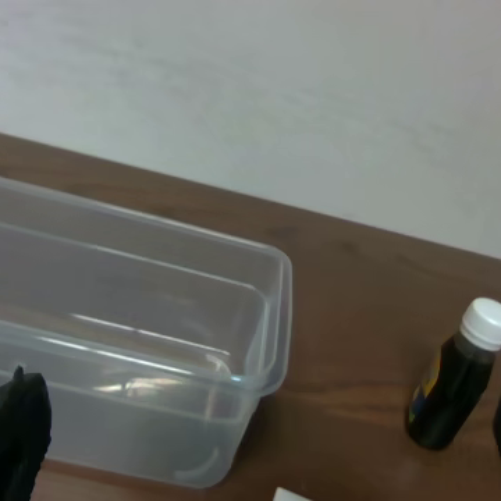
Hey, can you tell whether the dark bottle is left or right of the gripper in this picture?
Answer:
right
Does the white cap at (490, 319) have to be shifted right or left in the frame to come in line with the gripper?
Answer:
left
